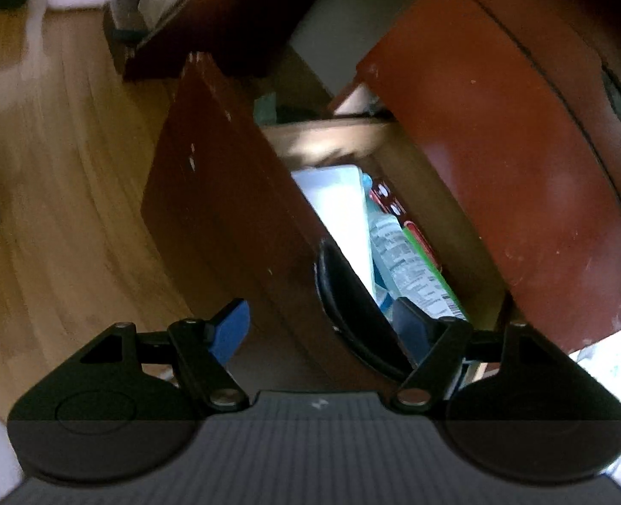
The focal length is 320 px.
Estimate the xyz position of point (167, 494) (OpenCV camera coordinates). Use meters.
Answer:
(-0.023, 0.039, 0.035)

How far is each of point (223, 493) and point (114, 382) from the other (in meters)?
0.041

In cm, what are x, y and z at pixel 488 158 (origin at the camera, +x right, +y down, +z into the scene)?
(17.3, -9.0, 26.4)

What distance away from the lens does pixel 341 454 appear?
0.047m

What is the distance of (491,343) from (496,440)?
4.7cm

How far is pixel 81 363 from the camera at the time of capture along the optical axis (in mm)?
65

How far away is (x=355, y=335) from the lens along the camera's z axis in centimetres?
15.2

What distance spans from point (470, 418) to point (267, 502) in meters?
0.043

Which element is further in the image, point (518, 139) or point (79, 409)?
point (518, 139)

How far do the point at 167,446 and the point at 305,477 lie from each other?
0.026 m

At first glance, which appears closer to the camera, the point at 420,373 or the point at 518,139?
the point at 420,373

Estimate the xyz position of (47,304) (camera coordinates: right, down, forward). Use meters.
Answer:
(-0.404, 0.084, 0.357)

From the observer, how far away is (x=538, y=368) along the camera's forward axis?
6.3 centimetres

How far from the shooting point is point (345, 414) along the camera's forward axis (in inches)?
2.30

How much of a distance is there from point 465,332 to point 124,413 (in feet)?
0.321

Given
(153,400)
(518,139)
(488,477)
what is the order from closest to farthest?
1. (488,477)
2. (153,400)
3. (518,139)

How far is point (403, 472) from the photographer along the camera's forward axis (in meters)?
0.042

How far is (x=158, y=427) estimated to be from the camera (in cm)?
5.0

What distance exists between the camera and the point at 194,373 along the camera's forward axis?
0.236ft

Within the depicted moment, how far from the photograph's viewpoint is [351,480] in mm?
42

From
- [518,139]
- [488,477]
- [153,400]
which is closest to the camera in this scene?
[488,477]

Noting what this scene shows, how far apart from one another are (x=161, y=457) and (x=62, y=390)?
3.5cm
